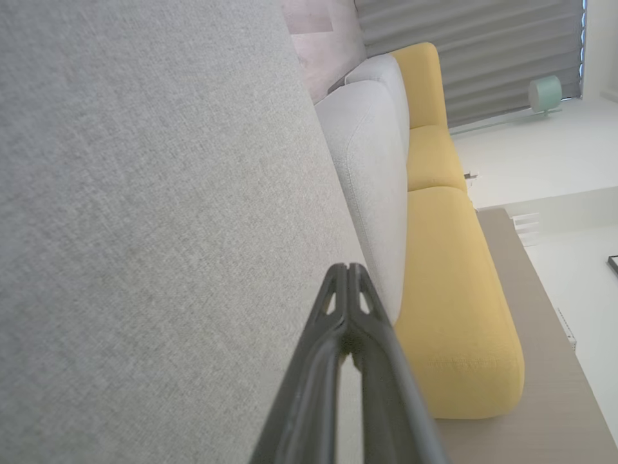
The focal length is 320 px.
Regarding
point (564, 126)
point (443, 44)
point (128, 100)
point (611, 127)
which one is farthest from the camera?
point (443, 44)

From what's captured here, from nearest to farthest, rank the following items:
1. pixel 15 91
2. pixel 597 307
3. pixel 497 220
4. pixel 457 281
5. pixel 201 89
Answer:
pixel 15 91
pixel 201 89
pixel 457 281
pixel 597 307
pixel 497 220

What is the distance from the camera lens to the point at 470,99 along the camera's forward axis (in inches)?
128.87

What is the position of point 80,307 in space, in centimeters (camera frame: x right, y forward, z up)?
(-8.4, 12.2, -2.8)

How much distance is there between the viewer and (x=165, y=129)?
0.166 meters

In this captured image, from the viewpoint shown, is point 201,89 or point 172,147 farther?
point 201,89

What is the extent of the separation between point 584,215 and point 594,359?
1.000 meters

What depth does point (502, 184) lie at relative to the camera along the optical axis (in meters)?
2.046

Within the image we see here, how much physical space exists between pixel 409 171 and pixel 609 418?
4.930ft

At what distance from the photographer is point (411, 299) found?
3.318 feet

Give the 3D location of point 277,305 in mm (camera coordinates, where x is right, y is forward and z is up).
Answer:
(-22, 226, -52)

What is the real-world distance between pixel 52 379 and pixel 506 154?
293.6 cm

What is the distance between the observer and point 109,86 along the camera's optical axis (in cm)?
14.4

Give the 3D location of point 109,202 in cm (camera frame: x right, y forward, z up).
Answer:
(-8.1, 13.7, 1.2)

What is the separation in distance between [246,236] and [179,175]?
0.057 meters

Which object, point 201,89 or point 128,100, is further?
point 201,89

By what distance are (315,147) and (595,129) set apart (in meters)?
3.118

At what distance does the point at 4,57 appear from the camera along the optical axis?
0.112 meters

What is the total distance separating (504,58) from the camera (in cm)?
299.6

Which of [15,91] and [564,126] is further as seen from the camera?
[564,126]

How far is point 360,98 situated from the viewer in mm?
1089

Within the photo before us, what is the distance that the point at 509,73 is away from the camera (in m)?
3.045

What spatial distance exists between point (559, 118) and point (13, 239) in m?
3.729
